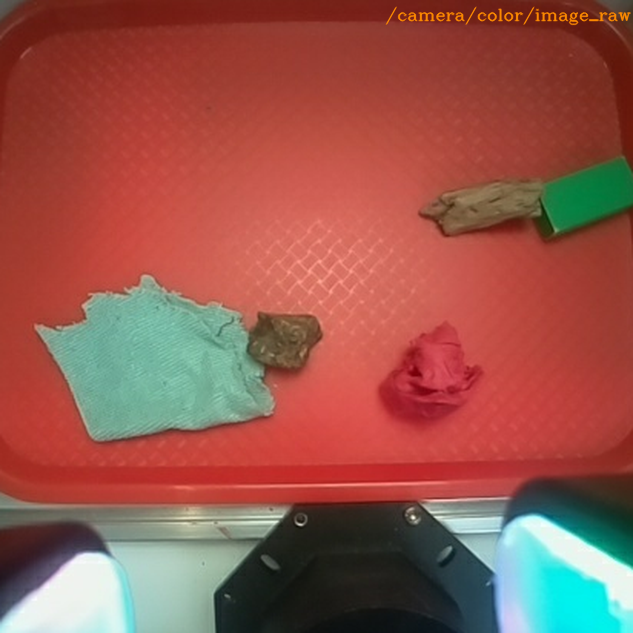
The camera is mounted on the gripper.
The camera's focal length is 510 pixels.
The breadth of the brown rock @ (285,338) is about 3.5 centimeters.
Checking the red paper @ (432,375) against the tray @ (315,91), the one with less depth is the red paper.
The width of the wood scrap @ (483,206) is 2.4 centimeters.
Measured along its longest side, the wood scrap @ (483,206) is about 6.4 centimeters.
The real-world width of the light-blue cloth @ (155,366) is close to 10.2 centimeters.
